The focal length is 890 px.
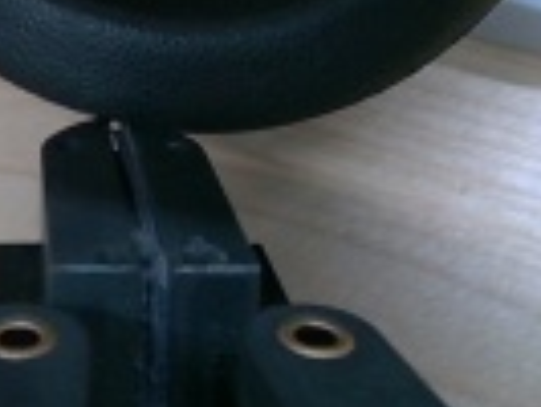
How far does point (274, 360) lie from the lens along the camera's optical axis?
71 millimetres

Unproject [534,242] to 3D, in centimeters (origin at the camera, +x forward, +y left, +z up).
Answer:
(13.8, -3.6, -0.5)

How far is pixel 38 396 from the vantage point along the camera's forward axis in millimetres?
62

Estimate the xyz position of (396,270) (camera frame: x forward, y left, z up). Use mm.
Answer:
(136, -17, -9)

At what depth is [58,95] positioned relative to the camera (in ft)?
0.299

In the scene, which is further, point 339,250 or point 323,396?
point 339,250

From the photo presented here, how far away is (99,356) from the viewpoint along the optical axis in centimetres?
7.6

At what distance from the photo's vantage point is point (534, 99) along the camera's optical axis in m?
0.144

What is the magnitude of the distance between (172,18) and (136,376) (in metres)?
0.036

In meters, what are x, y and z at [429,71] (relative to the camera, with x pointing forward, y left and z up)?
(0.144, -0.023, 0.020)

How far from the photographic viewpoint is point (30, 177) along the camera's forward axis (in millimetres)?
134

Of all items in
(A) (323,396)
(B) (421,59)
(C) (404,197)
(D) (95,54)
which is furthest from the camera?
(C) (404,197)

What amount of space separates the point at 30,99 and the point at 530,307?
0.257 ft

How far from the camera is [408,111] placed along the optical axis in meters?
0.142

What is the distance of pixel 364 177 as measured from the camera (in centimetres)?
13.9

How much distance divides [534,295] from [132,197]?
0.236ft

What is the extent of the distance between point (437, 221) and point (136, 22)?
6.5cm

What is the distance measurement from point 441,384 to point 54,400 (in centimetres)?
8.0

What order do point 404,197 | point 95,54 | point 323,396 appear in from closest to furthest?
point 323,396 → point 95,54 → point 404,197

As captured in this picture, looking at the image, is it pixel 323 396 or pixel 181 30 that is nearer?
pixel 323 396

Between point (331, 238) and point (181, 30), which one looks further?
point (331, 238)

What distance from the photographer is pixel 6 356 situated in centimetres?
6.5
